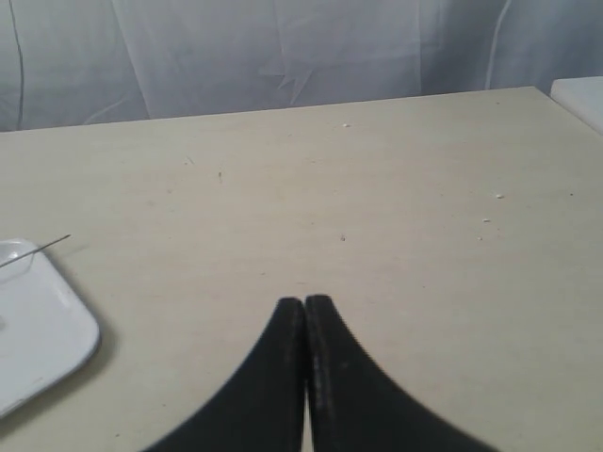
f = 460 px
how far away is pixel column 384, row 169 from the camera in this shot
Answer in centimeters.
50.6

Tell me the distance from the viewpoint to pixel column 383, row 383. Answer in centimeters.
7.7

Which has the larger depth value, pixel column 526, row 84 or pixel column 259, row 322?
pixel column 526, row 84

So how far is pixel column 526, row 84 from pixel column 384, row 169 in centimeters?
40.5

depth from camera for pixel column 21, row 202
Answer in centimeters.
50.4

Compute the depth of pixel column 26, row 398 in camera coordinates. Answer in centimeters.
29.1

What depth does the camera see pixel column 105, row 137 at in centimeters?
63.4

